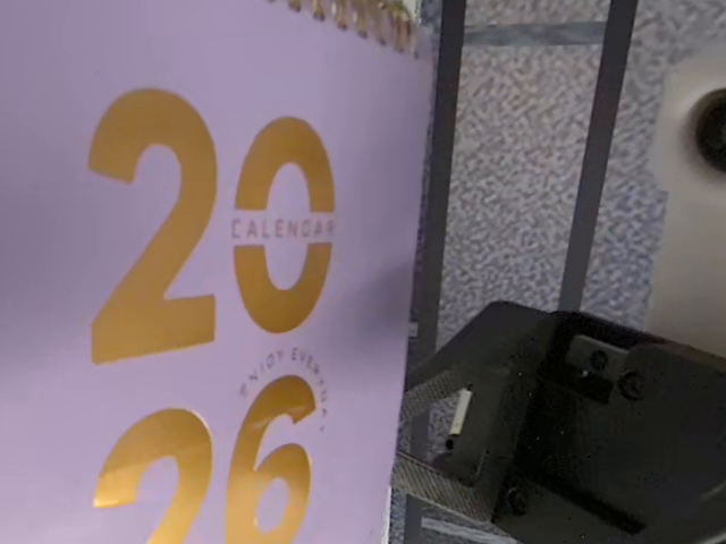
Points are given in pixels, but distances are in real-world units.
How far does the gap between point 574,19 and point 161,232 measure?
1.365ft

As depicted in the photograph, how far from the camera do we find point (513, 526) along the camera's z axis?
0.26 m

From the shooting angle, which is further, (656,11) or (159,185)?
(656,11)

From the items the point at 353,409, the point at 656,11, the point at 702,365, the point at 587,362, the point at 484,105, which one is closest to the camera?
the point at 353,409

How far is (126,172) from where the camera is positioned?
0.11 m

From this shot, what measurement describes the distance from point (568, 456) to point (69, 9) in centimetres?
20.3

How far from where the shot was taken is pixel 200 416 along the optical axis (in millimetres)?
134

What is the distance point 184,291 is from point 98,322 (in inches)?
0.88

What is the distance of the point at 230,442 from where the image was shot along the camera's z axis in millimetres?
146

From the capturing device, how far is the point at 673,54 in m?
0.49

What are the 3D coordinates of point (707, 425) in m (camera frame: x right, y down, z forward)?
(0.084, 0.039, 0.225)

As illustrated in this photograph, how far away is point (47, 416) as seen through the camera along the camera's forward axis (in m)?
0.10

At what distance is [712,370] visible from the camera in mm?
224

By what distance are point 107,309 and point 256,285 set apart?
44 millimetres

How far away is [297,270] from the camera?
0.16 meters

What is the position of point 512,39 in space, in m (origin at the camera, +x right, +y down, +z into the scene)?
(0.076, -0.122, 0.504)

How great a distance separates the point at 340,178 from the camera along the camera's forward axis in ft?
0.58

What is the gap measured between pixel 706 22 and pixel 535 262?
0.15 meters

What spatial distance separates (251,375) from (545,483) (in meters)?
0.14

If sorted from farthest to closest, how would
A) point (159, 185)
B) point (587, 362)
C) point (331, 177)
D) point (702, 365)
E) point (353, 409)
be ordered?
point (587, 362)
point (702, 365)
point (353, 409)
point (331, 177)
point (159, 185)

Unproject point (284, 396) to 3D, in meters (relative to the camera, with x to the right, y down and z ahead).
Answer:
(-0.017, 0.025, 0.164)

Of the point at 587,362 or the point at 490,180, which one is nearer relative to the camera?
the point at 587,362
